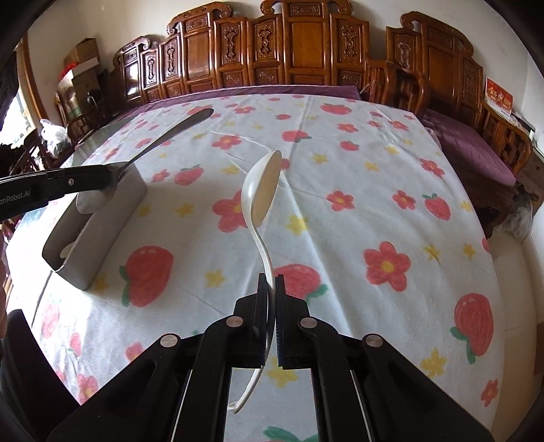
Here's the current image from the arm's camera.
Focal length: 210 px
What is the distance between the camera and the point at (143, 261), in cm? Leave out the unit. 21.6
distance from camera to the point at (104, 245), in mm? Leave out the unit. 221
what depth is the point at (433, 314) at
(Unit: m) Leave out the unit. 0.147
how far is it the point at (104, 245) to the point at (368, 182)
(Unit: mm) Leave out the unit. 377
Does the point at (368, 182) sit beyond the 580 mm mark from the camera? No
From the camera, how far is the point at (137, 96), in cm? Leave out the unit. 121.9
